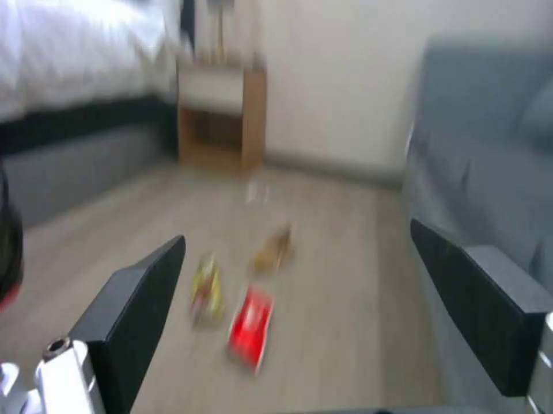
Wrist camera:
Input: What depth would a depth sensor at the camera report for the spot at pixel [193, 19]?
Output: I'd say 1731 mm.
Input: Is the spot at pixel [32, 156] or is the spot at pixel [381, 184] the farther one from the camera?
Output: The spot at pixel [381, 184] sits farther back.
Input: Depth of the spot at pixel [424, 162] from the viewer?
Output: Roughly 870 mm from the viewpoint.
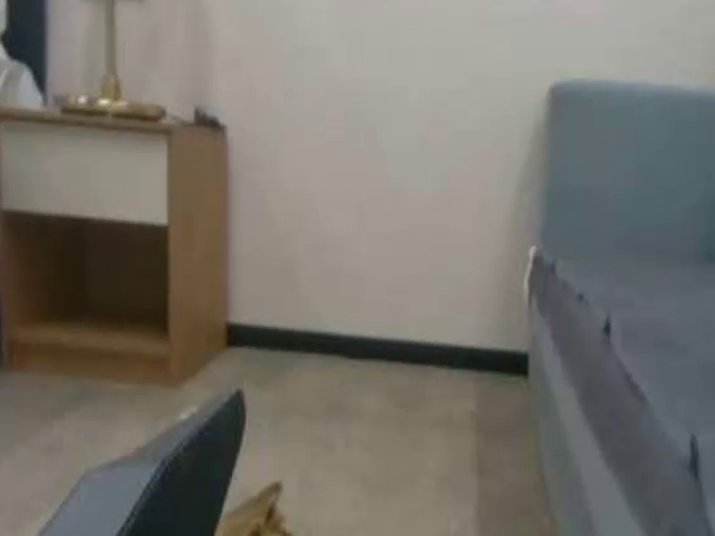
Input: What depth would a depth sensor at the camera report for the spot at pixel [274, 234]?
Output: I'd say 1764 mm.
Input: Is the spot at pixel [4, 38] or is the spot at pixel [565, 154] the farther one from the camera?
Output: The spot at pixel [4, 38] sits farther back.
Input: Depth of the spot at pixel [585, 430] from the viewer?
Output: Roughly 625 mm from the viewpoint.
